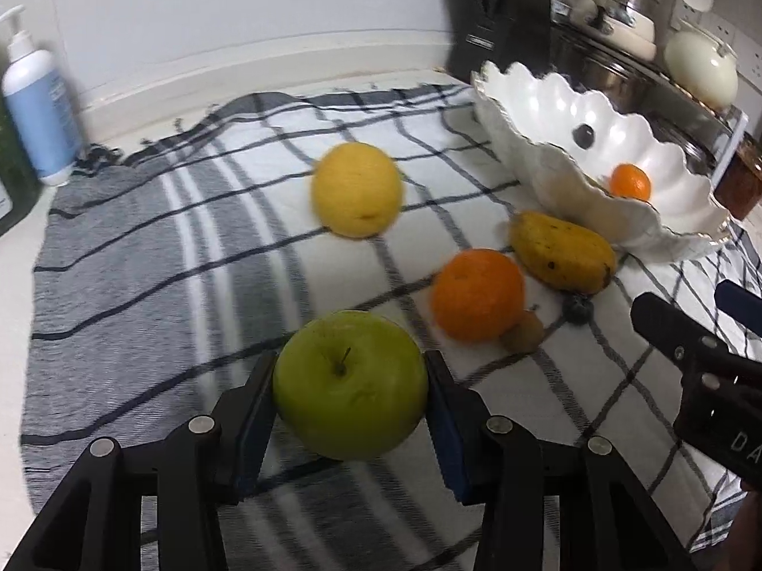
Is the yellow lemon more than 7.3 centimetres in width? No
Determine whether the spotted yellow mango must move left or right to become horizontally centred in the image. left
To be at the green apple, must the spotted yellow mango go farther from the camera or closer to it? closer
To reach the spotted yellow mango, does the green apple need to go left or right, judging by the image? right
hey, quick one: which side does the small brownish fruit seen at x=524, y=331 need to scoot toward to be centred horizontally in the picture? left
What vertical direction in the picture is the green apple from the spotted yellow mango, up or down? down
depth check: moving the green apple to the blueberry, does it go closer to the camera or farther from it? farther
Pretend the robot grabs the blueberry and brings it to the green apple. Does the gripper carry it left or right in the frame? left
